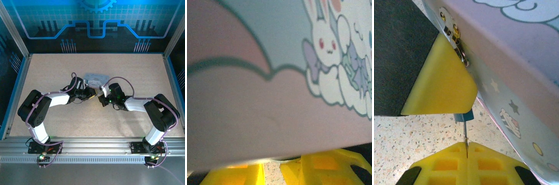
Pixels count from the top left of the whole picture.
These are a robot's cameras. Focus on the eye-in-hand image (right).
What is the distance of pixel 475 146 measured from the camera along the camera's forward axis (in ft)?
0.273

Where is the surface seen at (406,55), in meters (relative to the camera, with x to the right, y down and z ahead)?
(-0.022, -0.013, 0.054)

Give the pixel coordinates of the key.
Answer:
[465,134]

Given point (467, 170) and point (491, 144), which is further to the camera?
point (491, 144)

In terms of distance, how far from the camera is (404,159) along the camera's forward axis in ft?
0.496

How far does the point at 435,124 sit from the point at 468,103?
9.0 centimetres

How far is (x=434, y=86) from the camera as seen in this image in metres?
0.061

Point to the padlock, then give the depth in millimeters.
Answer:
[463, 116], 84 millimeters

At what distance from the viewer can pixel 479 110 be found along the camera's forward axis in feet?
0.499

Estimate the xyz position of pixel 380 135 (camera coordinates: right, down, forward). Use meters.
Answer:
(-0.098, 0.049, 0.170)

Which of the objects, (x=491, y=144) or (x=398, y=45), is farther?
(x=491, y=144)

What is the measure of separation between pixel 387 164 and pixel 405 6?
15.8 centimetres

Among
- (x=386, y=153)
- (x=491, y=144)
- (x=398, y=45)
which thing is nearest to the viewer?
(x=398, y=45)

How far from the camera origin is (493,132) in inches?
5.51

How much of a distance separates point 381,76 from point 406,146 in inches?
4.97

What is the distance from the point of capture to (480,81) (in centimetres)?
8.6

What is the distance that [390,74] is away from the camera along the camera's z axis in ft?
0.173

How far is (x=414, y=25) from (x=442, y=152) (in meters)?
0.060

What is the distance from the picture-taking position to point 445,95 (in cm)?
6.6
